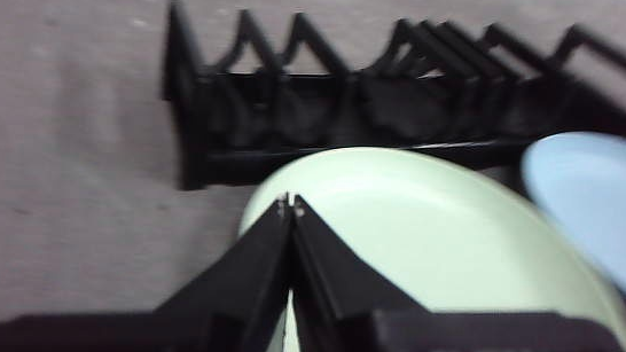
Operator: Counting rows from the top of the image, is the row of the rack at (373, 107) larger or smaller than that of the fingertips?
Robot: Smaller
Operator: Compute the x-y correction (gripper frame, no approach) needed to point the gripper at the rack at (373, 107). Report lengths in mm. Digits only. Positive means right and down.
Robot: (69, 79)
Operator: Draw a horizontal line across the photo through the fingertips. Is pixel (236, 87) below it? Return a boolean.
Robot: False
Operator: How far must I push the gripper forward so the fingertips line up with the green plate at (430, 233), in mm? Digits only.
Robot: 167
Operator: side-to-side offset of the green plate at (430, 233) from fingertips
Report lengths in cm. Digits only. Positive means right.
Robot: 8.9
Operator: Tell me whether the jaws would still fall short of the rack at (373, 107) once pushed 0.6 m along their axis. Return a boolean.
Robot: False
